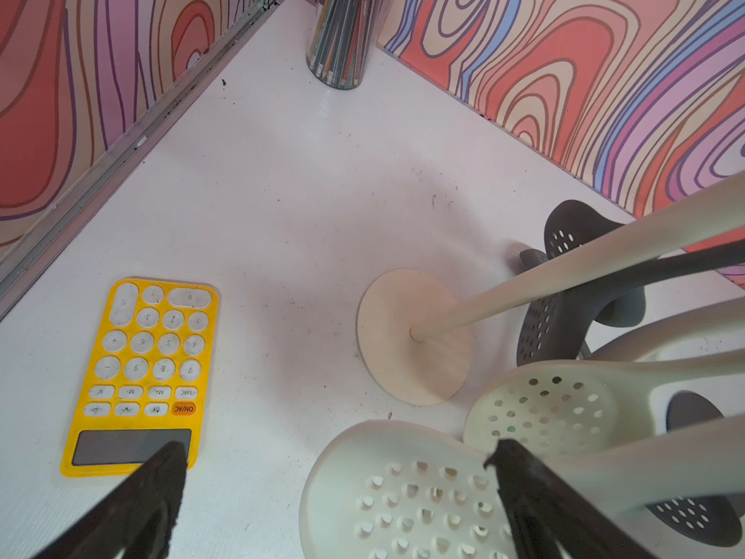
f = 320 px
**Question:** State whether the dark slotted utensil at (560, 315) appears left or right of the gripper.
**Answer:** right

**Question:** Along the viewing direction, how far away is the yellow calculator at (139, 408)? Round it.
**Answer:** ~0.24 meters

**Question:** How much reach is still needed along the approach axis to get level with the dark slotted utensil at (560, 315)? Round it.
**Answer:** ~0.10 meters

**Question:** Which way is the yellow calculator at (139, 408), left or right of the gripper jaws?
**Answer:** left

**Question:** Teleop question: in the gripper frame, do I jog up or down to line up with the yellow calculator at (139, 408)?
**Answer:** down

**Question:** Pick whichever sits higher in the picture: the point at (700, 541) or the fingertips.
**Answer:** the fingertips

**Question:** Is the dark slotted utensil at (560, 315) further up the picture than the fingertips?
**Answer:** yes

